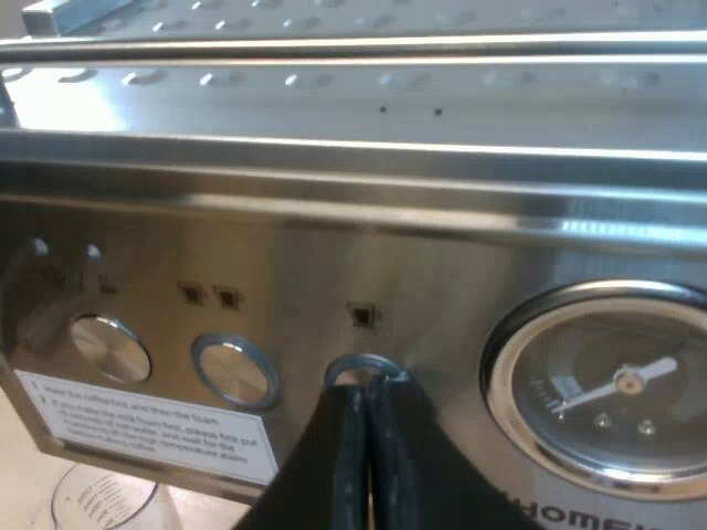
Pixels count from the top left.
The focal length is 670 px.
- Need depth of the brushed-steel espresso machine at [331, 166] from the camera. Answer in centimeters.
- 10 centimeters
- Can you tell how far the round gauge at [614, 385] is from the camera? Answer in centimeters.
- 11 centimeters
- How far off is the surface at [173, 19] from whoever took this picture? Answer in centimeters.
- 17 centimeters
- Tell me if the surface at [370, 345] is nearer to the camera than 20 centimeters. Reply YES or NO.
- YES
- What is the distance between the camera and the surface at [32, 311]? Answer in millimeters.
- 148 millimeters
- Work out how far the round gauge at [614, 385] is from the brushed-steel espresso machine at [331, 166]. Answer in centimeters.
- 6 centimeters
